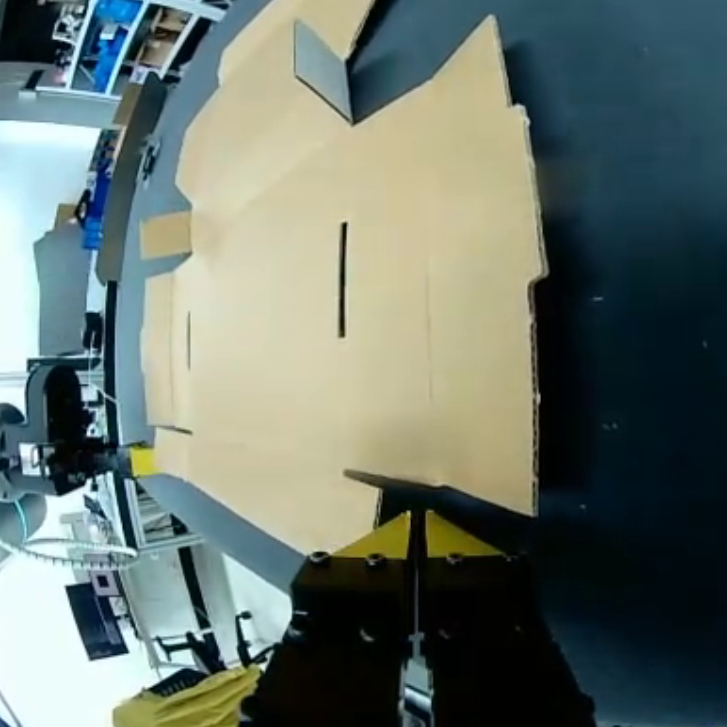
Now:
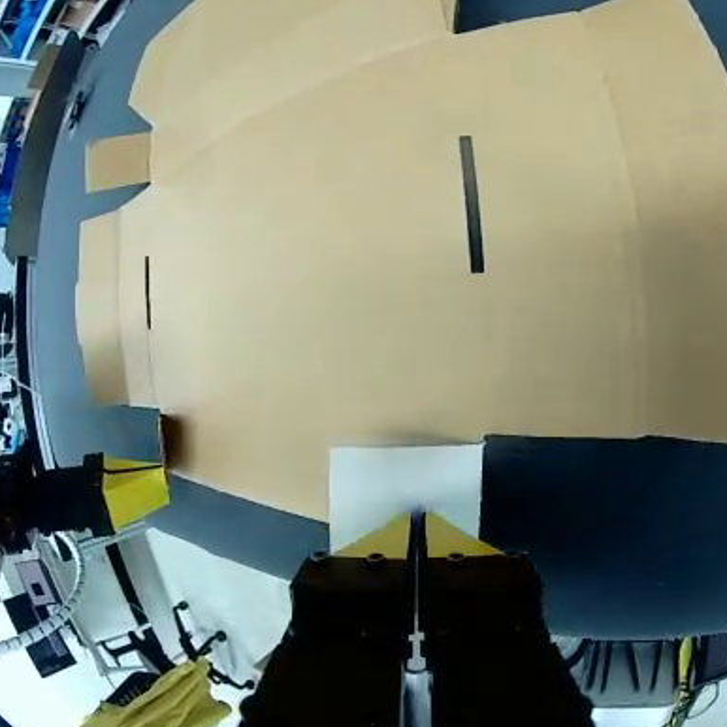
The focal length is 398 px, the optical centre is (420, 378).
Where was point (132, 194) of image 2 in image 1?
[181, 261]
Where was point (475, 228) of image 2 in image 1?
[343, 300]
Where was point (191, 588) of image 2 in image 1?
[256, 600]
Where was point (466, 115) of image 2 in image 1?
[347, 204]
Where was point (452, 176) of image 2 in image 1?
[333, 259]
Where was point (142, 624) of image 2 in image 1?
[203, 628]
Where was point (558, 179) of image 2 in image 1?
[391, 255]
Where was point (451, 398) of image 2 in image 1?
[326, 436]
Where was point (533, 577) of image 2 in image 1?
on the gripper
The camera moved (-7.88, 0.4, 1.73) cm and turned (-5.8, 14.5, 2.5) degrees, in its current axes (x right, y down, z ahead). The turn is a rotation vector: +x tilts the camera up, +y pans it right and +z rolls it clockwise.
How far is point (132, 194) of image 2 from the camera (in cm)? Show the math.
Match in image 1: (181, 261)
Lens distortion: too large to triangulate
Depth by eye ≈ 19.5 cm
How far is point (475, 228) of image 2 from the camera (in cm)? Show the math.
Match in image 1: (343, 300)
Lens distortion: too large to triangulate
Depth by eye ≈ 10.7 cm
